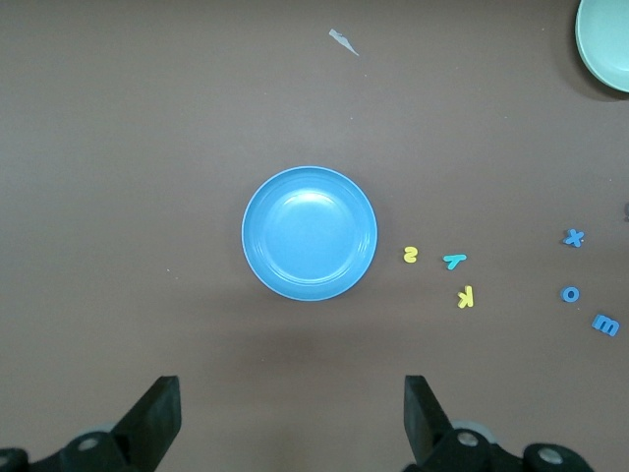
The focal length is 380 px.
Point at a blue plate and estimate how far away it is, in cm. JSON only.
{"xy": [309, 221], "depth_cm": 57.2}
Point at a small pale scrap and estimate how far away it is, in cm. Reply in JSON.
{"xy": [335, 34], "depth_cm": 55.6}
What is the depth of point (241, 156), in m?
0.570
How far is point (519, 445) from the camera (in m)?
0.615
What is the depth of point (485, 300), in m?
0.594
